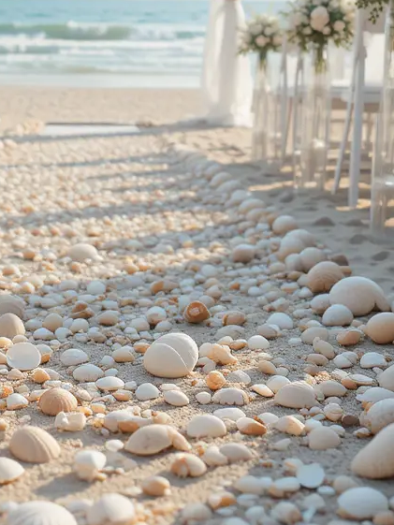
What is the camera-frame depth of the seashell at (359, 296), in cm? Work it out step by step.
Opposite edges: (329, 299), (387, 299)
Actual size across the view ≈ 16.8 cm
Size in pixels = 387 - 329 = 58 px
Focal length ≈ 860 px
Depth = focal length * actual size / size in pixels = 860 * 16.8 / 58 = 249.1 cm
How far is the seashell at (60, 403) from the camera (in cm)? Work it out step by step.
Opposite edges: (38, 402), (78, 402)
Actual size across the view ≈ 8.7 cm
Size in pixels = 78 - 38 = 40 px
Depth = focal length * actual size / size in pixels = 860 * 8.7 / 40 = 187.0 cm
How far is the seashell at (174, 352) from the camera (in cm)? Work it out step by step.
Opposite edges: (143, 356), (198, 355)
Actual size across the view ≈ 13.1 cm
Size in pixels = sqrt((198 - 143)^2 + (356 - 355)^2) = 55 px
Depth = focal length * actual size / size in pixels = 860 * 13.1 / 55 = 204.8 cm
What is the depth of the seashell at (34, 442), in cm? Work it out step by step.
Opposite edges: (8, 445), (59, 446)
Actual size across the view ≈ 9.7 cm
Size in pixels = sqrt((59 - 8)^2 + (446 - 445)^2) = 51 px
Depth = focal length * actual size / size in pixels = 860 * 9.7 / 51 = 163.6 cm
